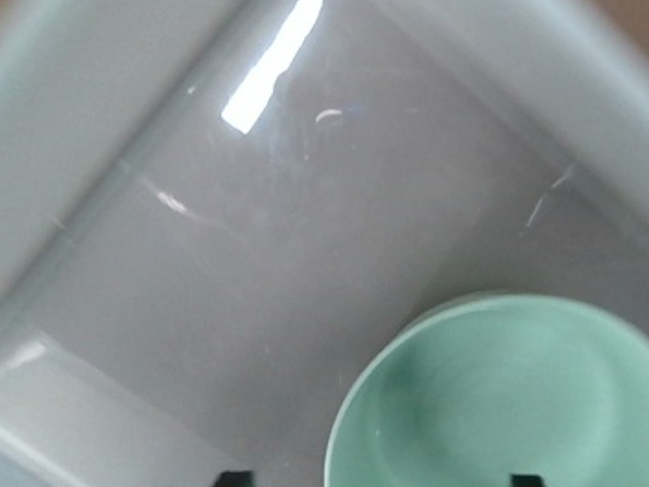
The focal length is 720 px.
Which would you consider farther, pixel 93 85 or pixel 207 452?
pixel 207 452

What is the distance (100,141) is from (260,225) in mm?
59

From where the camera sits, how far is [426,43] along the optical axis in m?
0.236

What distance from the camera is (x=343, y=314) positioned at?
0.854ft

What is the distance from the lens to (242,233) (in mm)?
256

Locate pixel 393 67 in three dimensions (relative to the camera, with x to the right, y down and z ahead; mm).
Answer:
(23, -59, 239)

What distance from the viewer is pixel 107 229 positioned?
25.8cm

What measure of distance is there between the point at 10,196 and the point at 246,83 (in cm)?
8.0

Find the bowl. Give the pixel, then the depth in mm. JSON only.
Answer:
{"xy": [515, 460], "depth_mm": 269}

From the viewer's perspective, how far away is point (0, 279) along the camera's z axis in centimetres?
25.3

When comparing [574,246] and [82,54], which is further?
[574,246]

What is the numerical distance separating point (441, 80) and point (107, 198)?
0.120 metres

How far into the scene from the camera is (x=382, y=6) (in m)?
0.234

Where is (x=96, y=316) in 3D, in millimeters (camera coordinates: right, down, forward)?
(-79, 26, 265)

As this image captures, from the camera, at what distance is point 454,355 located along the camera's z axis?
0.857 ft

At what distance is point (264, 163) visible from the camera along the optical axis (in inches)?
9.81

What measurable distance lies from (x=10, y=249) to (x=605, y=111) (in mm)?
184

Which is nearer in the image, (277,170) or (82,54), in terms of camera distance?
(82,54)
